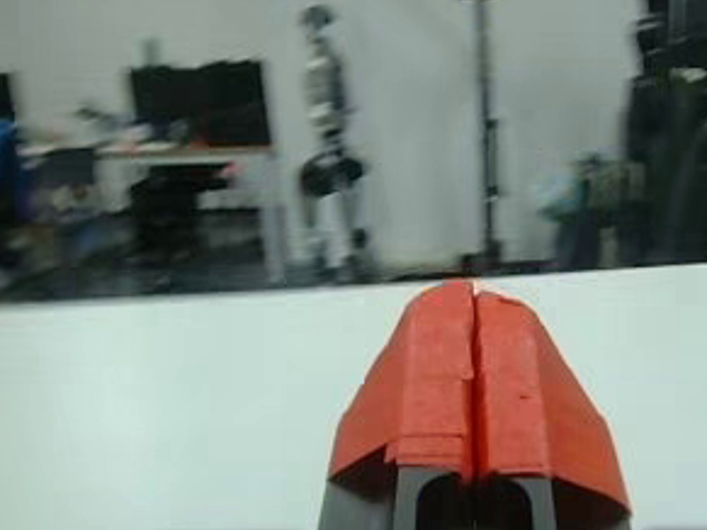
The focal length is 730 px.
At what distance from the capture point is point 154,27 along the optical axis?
401.4cm

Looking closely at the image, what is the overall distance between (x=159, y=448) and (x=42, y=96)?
13.692 ft

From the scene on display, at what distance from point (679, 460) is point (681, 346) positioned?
170 millimetres

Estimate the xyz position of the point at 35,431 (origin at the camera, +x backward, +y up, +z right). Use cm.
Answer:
(-40.9, -8.9, -16.6)

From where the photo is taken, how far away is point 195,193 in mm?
4011

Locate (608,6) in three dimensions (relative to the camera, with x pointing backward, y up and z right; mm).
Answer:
(-3194, 1107, 1096)

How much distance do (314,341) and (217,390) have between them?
10.1cm

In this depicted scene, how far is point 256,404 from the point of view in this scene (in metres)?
0.415

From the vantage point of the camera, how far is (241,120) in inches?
147.98

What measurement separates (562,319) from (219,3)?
3.712 meters

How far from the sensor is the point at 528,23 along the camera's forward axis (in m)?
3.267

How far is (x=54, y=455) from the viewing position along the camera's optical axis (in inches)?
14.72

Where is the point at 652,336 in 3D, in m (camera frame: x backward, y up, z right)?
(-0.480, -0.047, 0.205)

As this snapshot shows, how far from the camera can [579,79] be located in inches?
129.22

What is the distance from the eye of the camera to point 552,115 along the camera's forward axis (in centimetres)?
333.9

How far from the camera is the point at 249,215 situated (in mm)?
4018
